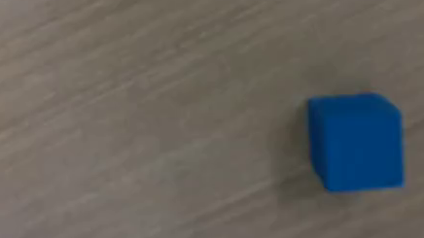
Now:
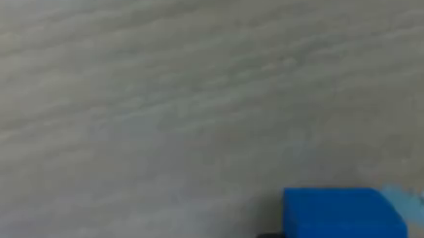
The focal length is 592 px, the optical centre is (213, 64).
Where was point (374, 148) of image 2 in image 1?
[297, 79]
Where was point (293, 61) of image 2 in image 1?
[222, 26]
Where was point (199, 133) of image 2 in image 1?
[162, 97]
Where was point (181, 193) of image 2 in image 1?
[157, 147]
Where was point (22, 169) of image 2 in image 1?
[27, 156]
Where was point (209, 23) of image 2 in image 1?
[151, 10]
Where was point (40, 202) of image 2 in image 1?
[46, 179]
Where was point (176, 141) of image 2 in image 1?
[145, 107]
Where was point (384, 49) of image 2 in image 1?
[288, 2]
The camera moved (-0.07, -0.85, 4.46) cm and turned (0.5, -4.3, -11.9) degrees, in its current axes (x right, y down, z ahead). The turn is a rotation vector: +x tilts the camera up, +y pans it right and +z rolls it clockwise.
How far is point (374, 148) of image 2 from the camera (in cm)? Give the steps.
Same point in image 1: (297, 79)
Lens distortion: small
Corrected for the turn = (297, 79) rotated by (-0.5, 4.3, 11.9) degrees = (337, 106)
Parallax in y = 106 - 148 = -42 px
Pixels from centre = 106 - 64 = 42 px
Depth = (focal length * move down - pixels from centre * move ahead) / parallax = (592 * (-0.85) - 42 * 4.46) / (-42) = (-503.2 - 187.32) / (-42) = -690.52 / (-42) = 16.4 cm
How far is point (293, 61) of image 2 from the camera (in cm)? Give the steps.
Same point in image 1: (222, 26)
Lens distortion: small
Corrected for the turn = (222, 26) rotated by (-0.5, 4.3, 11.9) degrees = (273, 38)
Parallax in y = 38 - 61 = -23 px
Pixels from centre = 38 - 64 = -26 px
Depth = (focal length * move down - pixels from centre * move ahead) / parallax = (592 * (-0.85) - (-26) * 4.46) / (-23) = (-503.2 - (-115.96)) / (-23) = -387.24 / (-23) = 16.8 cm
